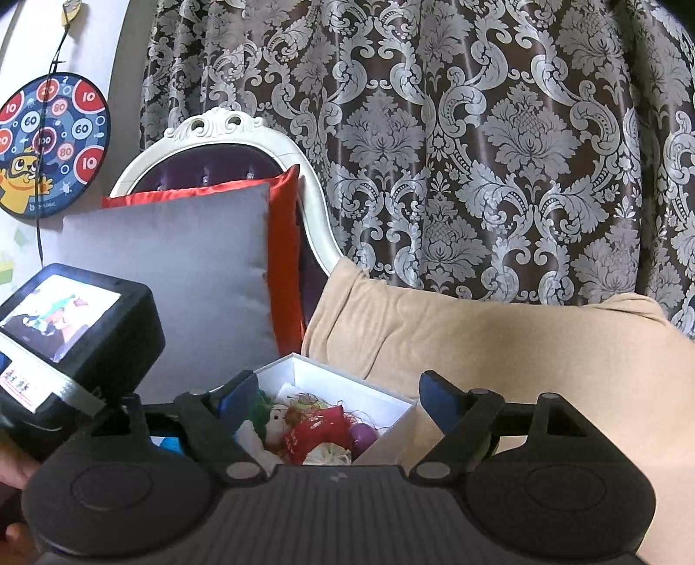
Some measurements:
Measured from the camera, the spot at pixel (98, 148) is 57 centimeters away.
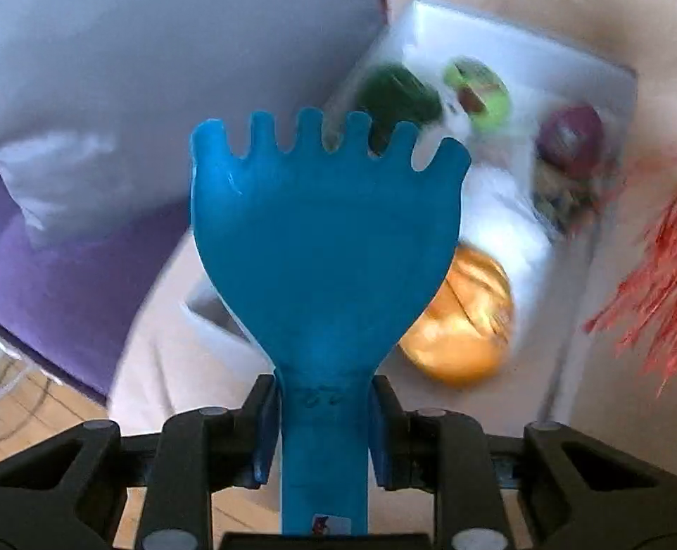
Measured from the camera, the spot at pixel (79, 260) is 42 centimeters away.
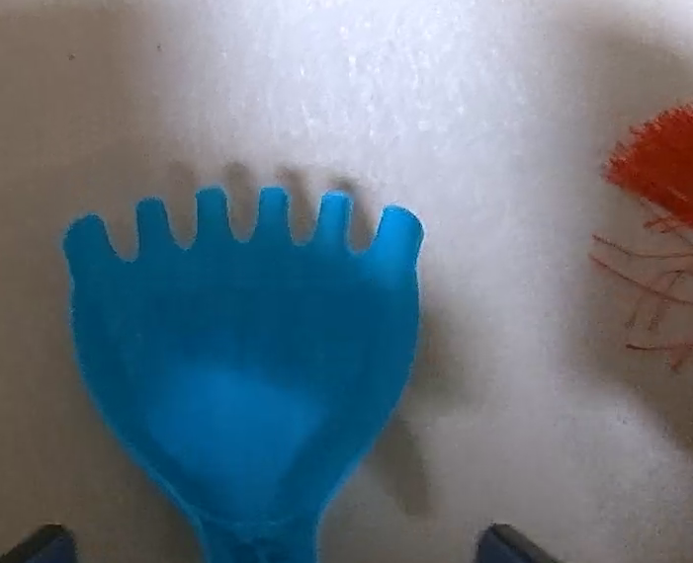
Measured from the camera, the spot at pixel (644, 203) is 25 centimeters away.
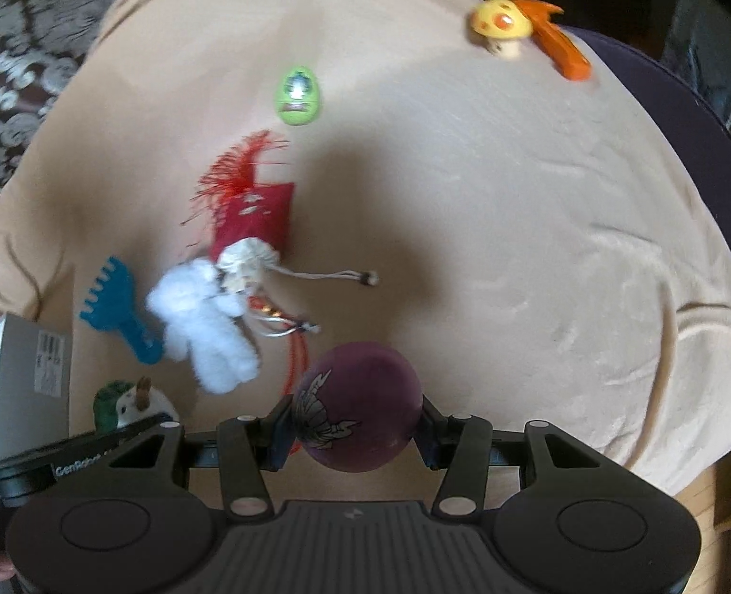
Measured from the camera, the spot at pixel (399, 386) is 11 centimeters away.
